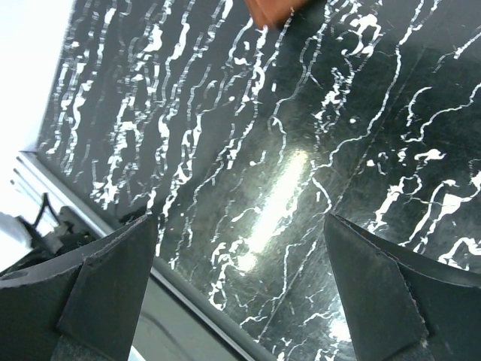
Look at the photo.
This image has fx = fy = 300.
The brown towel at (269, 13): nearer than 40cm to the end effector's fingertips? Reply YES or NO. YES.
